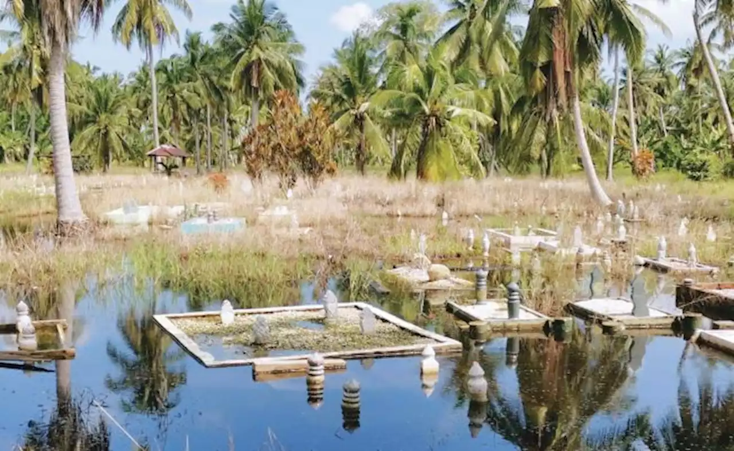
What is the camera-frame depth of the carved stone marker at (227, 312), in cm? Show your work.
Opposite edges: (226, 299), (227, 325)
Physical size across the line of sight ≈ 31.0 cm
Apparent size = √((227 − 226)² + (325 − 299)²) = 26 px
Focal length ≈ 880 px
Depth = focal length × physical size / apparent size = 880 × 31.0 / 26 = 1049.2 cm
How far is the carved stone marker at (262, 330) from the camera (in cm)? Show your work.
Opposite edges: (261, 315), (261, 345)
Physical size across the line of sight ≈ 32.8 cm
Apparent size = 345 − 315 = 30 px
Depth = focal length × physical size / apparent size = 880 × 32.8 / 30 = 962.1 cm
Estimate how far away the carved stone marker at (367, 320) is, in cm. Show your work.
Opposite edges: (368, 307), (368, 335)
Physical size across the line of sight ≈ 31.5 cm
Apparent size = 335 − 307 = 28 px
Depth = focal length × physical size / apparent size = 880 × 31.5 / 28 = 990.0 cm
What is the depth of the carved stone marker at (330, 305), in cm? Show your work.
Opposite edges: (328, 289), (332, 318)
Physical size across the line of sight ≈ 36.7 cm
Apparent size = √((332 − 328)² + (318 − 289)²) = 29 px
Depth = focal length × physical size / apparent size = 880 × 36.7 / 29 = 1113.7 cm
